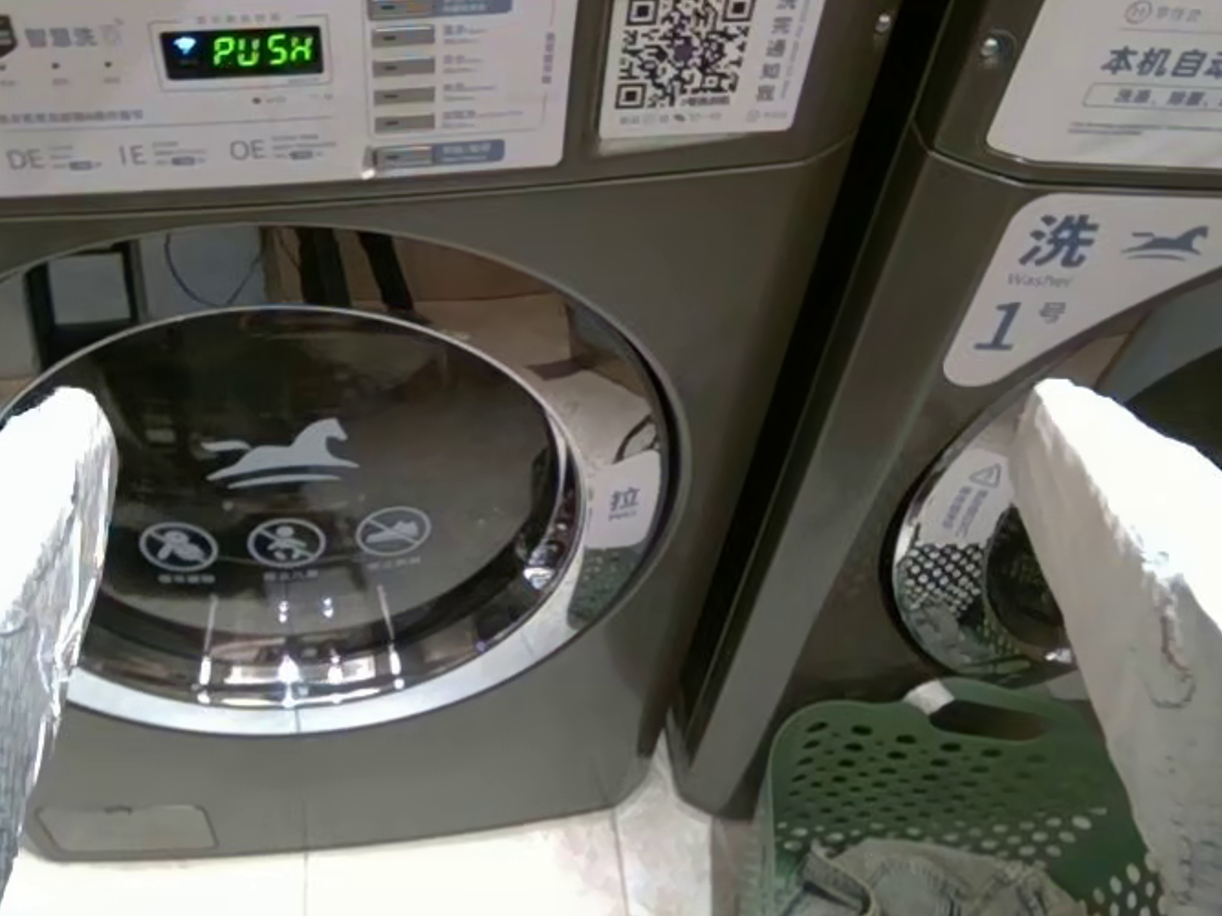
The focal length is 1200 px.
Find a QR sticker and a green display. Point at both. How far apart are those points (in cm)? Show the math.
QR sticker: at (713, 35), depth ≈ 56.5 cm
Green display: at (209, 54), depth ≈ 53.4 cm
Gap across the image ≈ 23.2 cm
Depth gap = 56.5 - 53.4 = 3.1 cm
Total distance = sqrt(gap across the image^2 + depth gap^2) = sqrt(23.2^2 + 3.1^2) = 23.4 cm
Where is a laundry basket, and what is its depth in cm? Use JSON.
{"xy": [876, 777], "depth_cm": 112.3}
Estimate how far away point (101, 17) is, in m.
0.514
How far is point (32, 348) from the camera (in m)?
0.676
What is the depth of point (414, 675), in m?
0.992
